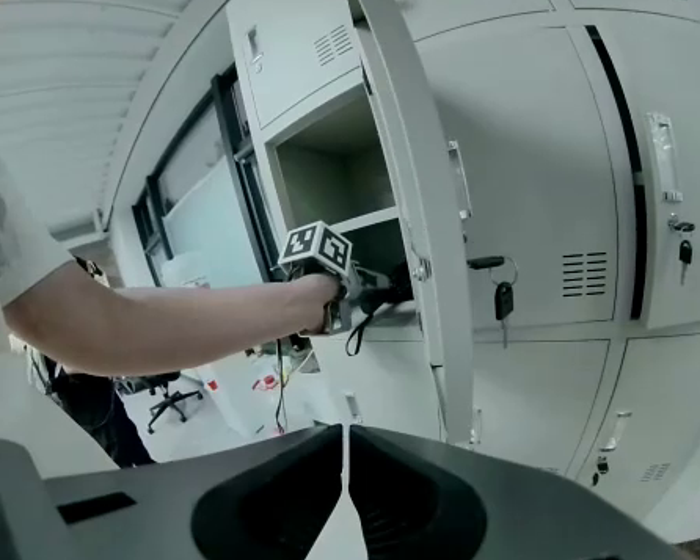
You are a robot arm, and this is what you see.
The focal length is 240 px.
Between the spot at 353,116 and the key @ 501,300, what's closest to the camera? (Use "None" if it's out of view.)
The key @ 501,300, I think.
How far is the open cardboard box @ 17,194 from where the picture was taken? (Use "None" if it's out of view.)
None
Give me the depth of the spot at 492,130.
26.7 centimetres or so.
